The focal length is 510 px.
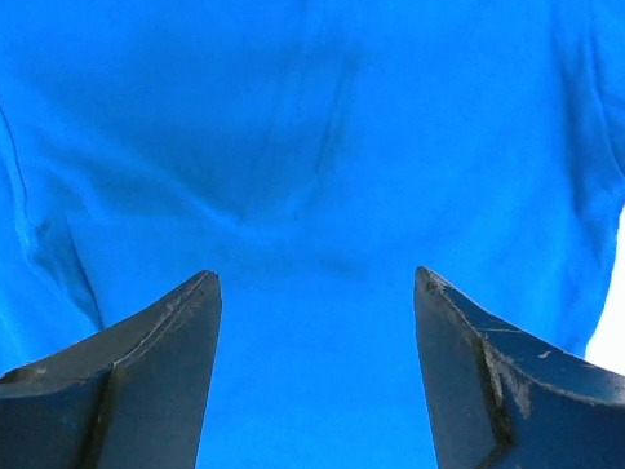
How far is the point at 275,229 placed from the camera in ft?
0.671

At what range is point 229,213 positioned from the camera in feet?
0.668

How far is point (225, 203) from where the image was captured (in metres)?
0.202

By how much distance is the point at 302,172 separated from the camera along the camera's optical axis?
195mm

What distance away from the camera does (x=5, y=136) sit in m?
0.196

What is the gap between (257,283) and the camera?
215mm

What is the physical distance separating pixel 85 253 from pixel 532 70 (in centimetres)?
19.1

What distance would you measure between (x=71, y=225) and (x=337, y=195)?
0.113 metres

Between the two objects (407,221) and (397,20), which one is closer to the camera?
(397,20)

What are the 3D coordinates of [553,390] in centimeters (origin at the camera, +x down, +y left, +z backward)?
(1.9, -3.0, -6.3)

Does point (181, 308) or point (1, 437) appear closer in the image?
point (1, 437)

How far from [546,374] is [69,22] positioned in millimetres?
186

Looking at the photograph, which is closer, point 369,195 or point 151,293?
point 369,195

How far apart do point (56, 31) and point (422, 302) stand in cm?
15.9

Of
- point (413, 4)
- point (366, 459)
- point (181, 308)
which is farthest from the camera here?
point (366, 459)

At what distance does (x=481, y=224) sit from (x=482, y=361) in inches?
4.70

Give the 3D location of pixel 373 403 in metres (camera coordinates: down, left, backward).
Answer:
(0.078, -0.028, -0.234)

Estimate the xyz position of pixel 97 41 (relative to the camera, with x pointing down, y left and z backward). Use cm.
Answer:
(-6.9, 7.8, -17.9)

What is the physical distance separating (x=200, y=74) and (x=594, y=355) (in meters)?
0.200

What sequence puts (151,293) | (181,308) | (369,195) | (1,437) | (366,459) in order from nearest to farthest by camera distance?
(1,437) → (181,308) → (369,195) → (151,293) → (366,459)

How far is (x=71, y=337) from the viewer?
23.2 centimetres

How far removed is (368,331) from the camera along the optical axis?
0.718ft

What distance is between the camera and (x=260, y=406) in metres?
0.239
